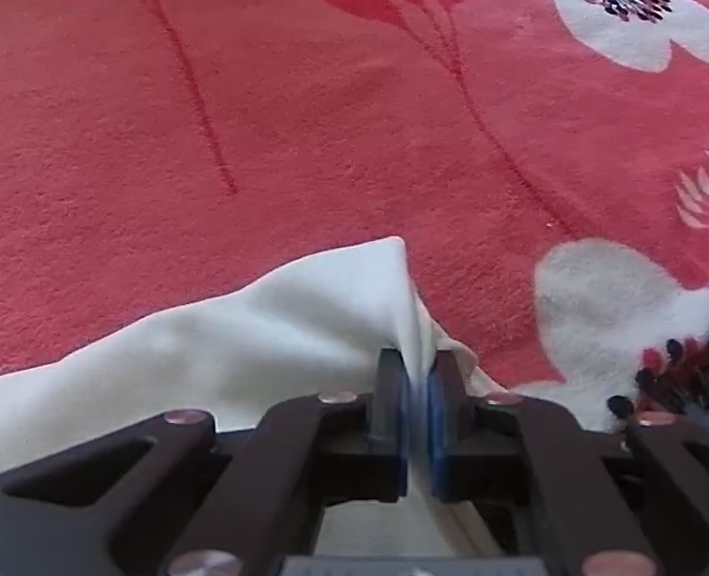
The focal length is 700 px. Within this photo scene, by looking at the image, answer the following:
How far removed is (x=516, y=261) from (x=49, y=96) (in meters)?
0.201

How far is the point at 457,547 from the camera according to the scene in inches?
5.60

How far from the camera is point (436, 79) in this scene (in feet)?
1.094

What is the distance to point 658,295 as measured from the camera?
28.8cm

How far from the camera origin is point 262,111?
28.6 cm

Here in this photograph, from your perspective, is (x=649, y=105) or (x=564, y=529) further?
(x=649, y=105)

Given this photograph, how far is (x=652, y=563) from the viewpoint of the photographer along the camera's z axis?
0.203 ft

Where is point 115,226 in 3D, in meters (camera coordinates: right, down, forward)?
(-0.082, -0.020, 0.231)

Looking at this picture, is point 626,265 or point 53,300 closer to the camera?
point 53,300

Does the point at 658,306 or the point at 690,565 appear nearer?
the point at 690,565

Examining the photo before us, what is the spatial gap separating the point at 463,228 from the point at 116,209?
134mm

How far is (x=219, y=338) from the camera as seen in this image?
165 mm

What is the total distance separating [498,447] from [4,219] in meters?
0.190

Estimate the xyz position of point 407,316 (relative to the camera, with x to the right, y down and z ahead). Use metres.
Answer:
(0.011, 0.006, 0.153)

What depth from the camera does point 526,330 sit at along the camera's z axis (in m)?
0.255

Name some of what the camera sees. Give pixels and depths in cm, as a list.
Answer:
- white garment [51,386]: 15.2 cm
- red flowered bedspread [239,84]: 29.2 cm

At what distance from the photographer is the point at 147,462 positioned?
0.085 meters

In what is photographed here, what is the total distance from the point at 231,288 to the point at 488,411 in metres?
0.142
